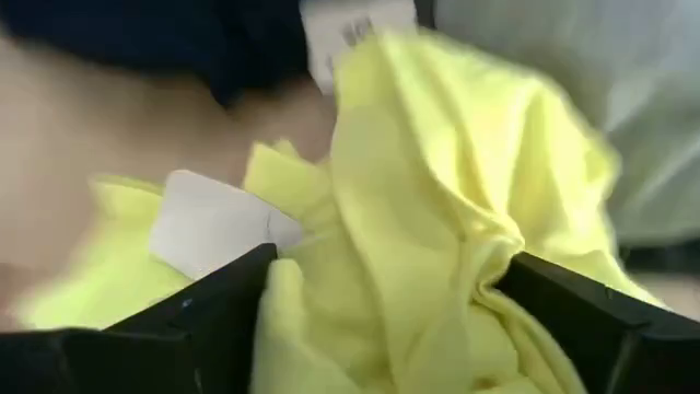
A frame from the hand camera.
How far back is the yellow garment at (416,219) relative to the surface at (71,358), as seen by the camera? No need to be exact.

58 mm

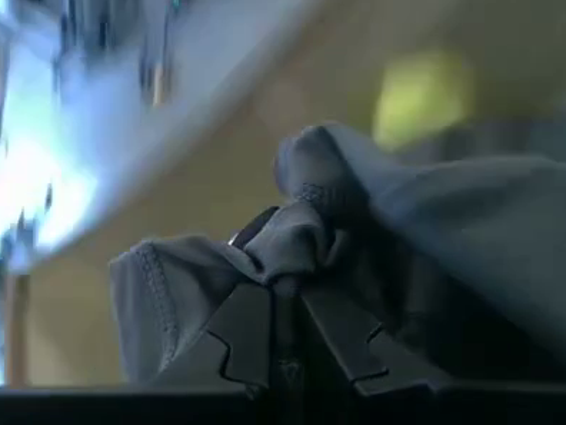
How far back is the surface at (213,152) relative to the surface at (265,233), as seen by the camera? No need to be exact.

96 mm

